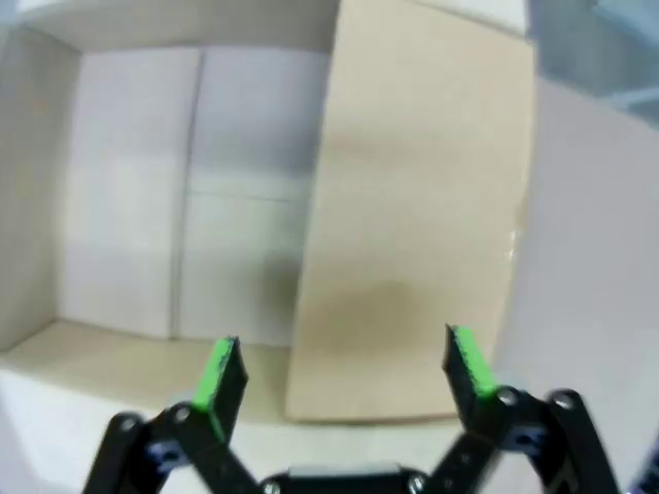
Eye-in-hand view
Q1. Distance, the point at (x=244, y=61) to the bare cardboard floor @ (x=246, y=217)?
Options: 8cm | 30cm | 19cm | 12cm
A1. 12cm

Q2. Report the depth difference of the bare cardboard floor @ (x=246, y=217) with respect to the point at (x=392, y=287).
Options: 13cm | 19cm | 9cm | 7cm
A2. 9cm

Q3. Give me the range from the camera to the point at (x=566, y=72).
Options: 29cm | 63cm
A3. 29cm

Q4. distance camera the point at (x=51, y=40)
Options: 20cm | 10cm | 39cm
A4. 20cm

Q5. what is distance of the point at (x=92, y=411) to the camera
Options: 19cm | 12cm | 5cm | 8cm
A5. 19cm

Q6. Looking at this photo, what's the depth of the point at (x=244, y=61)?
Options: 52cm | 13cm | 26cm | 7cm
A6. 26cm

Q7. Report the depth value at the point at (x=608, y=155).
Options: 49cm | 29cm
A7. 29cm

